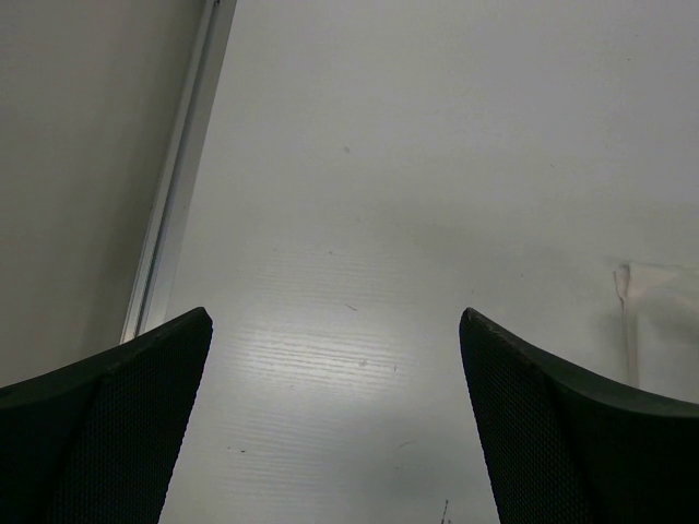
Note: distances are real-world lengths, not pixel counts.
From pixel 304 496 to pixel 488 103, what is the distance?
428 millimetres

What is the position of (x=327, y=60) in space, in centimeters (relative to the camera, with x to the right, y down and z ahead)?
(-2.5, -23.3, 48.4)

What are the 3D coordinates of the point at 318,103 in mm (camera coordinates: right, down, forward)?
(-34, -178, 467)

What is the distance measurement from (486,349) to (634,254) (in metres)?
0.378

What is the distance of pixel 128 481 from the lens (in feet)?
0.308

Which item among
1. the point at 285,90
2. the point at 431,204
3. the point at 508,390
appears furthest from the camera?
the point at 285,90

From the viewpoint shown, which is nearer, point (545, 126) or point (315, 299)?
point (315, 299)

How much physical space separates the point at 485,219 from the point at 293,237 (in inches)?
7.50

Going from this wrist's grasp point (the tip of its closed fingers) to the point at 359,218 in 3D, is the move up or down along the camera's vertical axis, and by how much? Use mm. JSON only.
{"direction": "up", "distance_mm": 63}

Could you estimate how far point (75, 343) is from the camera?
39.1 centimetres

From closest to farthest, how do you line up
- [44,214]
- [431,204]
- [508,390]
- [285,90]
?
[508,390]
[44,214]
[431,204]
[285,90]

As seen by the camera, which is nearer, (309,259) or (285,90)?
(309,259)

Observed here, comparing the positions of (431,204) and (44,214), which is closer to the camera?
(44,214)

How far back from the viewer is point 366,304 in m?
0.401

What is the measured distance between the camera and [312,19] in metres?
0.503

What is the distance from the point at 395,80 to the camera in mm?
475

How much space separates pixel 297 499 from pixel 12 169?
334 mm

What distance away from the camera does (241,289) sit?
0.408 metres

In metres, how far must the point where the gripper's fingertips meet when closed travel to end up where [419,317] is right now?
0.259

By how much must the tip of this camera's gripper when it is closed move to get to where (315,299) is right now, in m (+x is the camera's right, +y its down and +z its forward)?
(-0.026, 0.015, 0.255)

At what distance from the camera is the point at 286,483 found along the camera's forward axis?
1.176 ft

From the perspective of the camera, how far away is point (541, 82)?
1.544ft

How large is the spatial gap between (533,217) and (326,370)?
25.1 cm

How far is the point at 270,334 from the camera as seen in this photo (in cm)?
39.5

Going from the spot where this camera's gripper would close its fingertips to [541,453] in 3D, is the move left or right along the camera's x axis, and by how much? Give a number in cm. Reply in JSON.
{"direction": "right", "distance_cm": 4.4}

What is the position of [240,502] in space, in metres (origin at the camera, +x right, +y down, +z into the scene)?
(-0.091, 0.198, 0.355)

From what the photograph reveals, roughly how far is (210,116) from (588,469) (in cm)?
48.8
